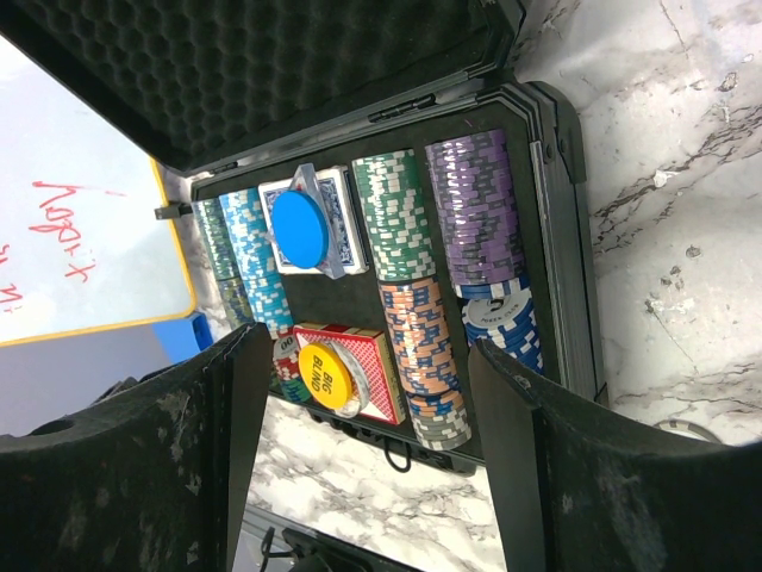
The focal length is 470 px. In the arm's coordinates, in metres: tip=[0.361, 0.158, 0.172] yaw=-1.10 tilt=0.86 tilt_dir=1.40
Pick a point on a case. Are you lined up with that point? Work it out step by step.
Case: pixel (239, 92)
Where the gripper would land, going straight down: (519, 268)
Error right in the image ~ -0.204 m
Error up in the image ~ 0.078 m
Image right, in the arm's axes = (cos(yaw), sin(yaw)) = (cos(-1.10), sin(-1.10)) = (0.454, -0.891)
Image up, in the arm's axes = (-sin(yaw), cos(yaw)) = (0.891, 0.454)
Move = error right * image right + error up * image up = -0.204 * (0.454, -0.891) + 0.078 * (0.891, 0.454) = (-0.023, 0.217) m
Target = tip + move = (0.361, 0.158) + (-0.023, 0.217) = (0.338, 0.375) m
Length of the move = sqrt((-0.023)**2 + 0.217**2) = 0.218 m
Lined up (within 0.02 m)? 0.218 >= 0.02, so no
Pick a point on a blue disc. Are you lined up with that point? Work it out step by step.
Blue disc: pixel (300, 227)
Where the gripper would land, going straight down: (519, 268)
Error right in the image ~ -0.136 m
Error up in the image ~ 0.000 m
Image right, in the arm's axes = (cos(yaw), sin(yaw)) = (cos(-1.10), sin(-1.10)) = (0.454, -0.891)
Image up, in the arm's axes = (-sin(yaw), cos(yaw)) = (0.891, 0.454)
Move = error right * image right + error up * image up = -0.136 * (0.454, -0.891) + 0.000 * (0.891, 0.454) = (-0.062, 0.121) m
Target = tip + move = (0.361, 0.158) + (-0.062, 0.121) = (0.299, 0.279) m
Length of the move = sqrt((-0.062)**2 + 0.121**2) = 0.136 m
Lined up (within 0.02 m)? 0.136 >= 0.02, so no
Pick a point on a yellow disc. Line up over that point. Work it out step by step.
Yellow disc: pixel (324, 372)
Where the gripper would land, going straight down: (519, 268)
Error right in the image ~ -0.127 m
Error up in the image ~ -0.102 m
Image right, in the arm's axes = (cos(yaw), sin(yaw)) = (cos(-1.10), sin(-1.10)) = (0.454, -0.891)
Image up, in the arm's axes = (-sin(yaw), cos(yaw)) = (0.891, 0.454)
Move = error right * image right + error up * image up = -0.127 * (0.454, -0.891) + (-0.102) * (0.891, 0.454) = (-0.149, 0.067) m
Target = tip + move = (0.361, 0.158) + (-0.149, 0.067) = (0.212, 0.225) m
Length of the move = sqrt((-0.149)**2 + 0.067**2) = 0.163 m
Lined up before moving (within 0.02 m)? 0.163 >= 0.02, so no
